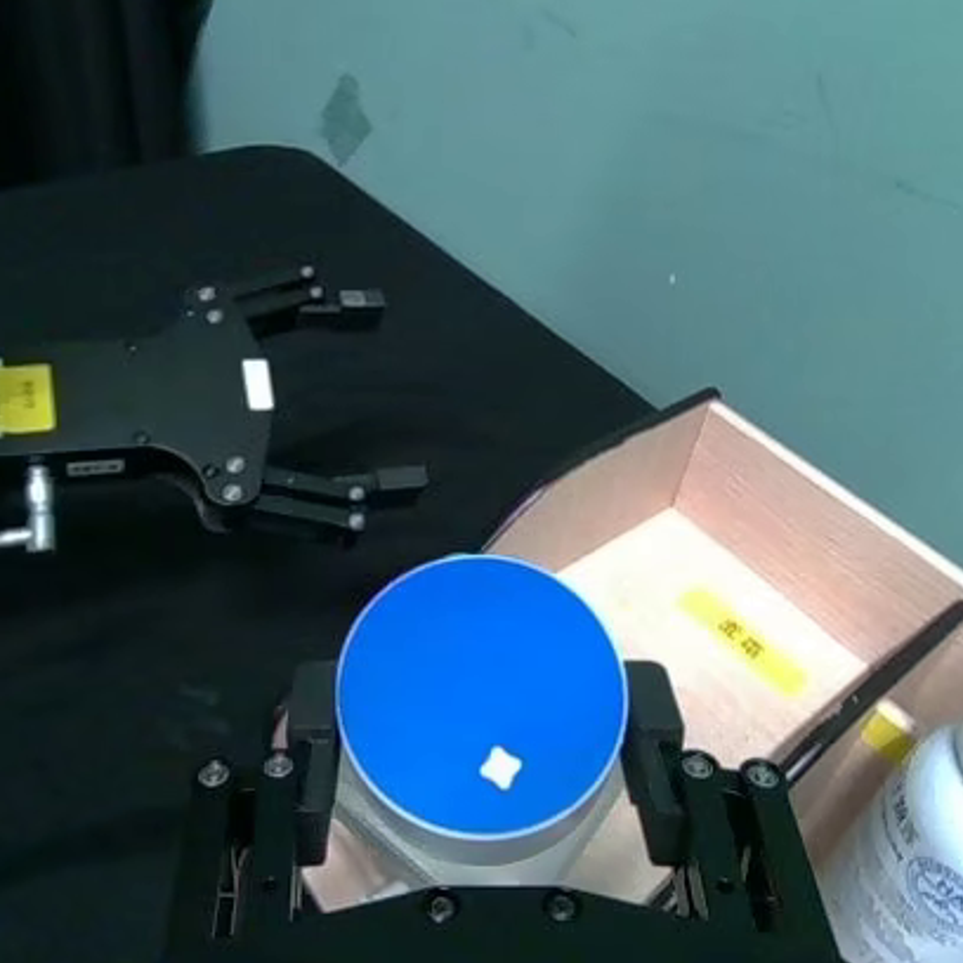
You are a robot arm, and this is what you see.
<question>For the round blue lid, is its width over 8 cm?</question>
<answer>No.</answer>
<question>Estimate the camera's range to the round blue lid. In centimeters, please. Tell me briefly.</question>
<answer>14.7 cm or so.</answer>
